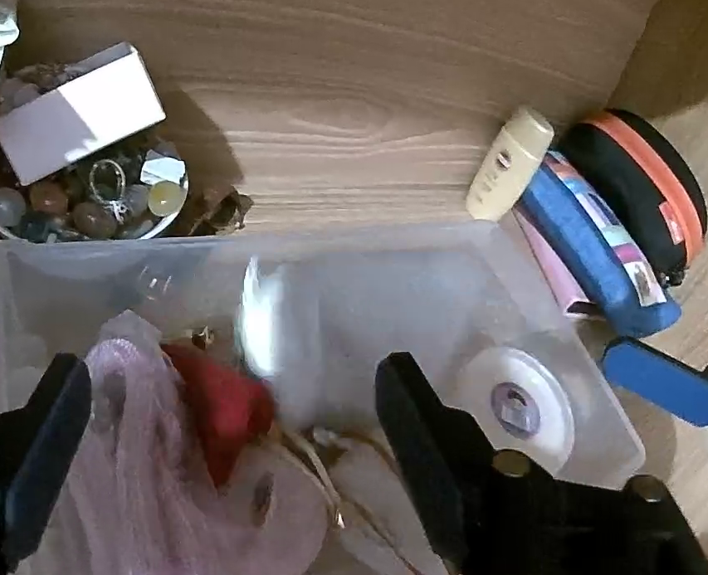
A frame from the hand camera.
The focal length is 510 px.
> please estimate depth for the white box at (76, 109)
175 mm
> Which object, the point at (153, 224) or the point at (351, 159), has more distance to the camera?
the point at (351, 159)
